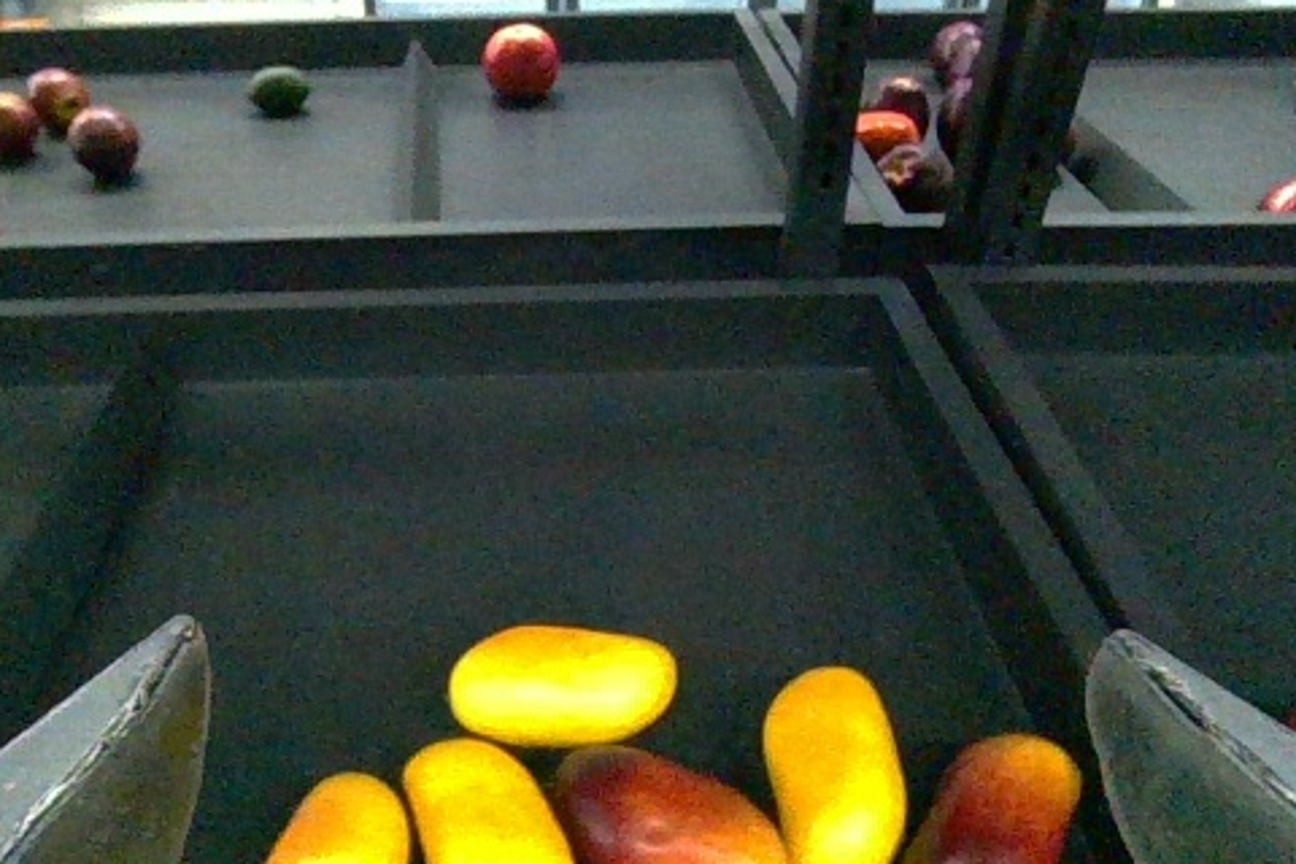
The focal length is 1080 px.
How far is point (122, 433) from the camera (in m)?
0.811
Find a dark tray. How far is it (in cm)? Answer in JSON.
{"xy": [849, 506], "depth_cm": 76.7}
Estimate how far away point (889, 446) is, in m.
0.823
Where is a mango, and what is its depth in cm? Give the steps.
Pixel: (538, 687)
Endpoints: (449, 685), (673, 685)
Apparent size = 673 - 449 = 224 px
Actual size ≈ 12.3 cm
Distance = focal length · actual size / apparent size = 1080 · 12.3 / 224 = 59.3 cm
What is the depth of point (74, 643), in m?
0.668
